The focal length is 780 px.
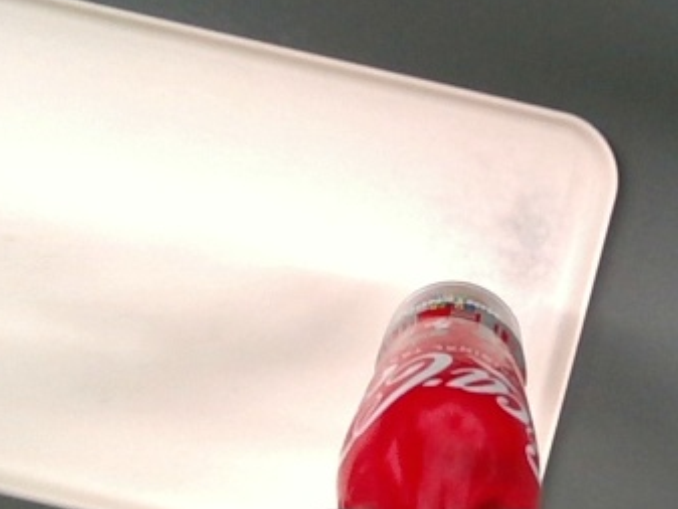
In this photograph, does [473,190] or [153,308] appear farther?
[153,308]

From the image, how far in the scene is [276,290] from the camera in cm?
43.3

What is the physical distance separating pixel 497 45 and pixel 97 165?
0.731 ft

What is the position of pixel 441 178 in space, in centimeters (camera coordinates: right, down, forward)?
(5.5, -4.0, 41.1)

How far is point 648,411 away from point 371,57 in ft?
0.80

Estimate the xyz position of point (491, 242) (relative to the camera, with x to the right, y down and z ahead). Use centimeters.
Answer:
(8.2, -0.7, 41.0)

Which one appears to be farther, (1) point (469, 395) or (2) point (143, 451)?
(2) point (143, 451)

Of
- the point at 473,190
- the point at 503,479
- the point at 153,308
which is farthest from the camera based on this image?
the point at 153,308

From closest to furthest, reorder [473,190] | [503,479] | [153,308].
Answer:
1. [503,479]
2. [473,190]
3. [153,308]

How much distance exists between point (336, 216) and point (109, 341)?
145mm

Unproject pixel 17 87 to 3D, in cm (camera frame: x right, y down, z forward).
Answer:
(-16.8, -8.8, 44.6)

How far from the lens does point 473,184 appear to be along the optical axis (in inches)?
16.07

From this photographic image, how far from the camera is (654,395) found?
15.88 inches

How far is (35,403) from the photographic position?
0.46m

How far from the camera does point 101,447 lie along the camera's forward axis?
0.46m

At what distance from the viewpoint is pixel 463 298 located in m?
0.25

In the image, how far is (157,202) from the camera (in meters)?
0.44

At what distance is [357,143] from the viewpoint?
0.42 meters

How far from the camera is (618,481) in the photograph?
0.41 m

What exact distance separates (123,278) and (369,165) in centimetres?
14.8

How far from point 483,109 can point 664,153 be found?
0.323ft

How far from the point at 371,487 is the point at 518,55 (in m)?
0.30

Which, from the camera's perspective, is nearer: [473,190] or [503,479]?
[503,479]
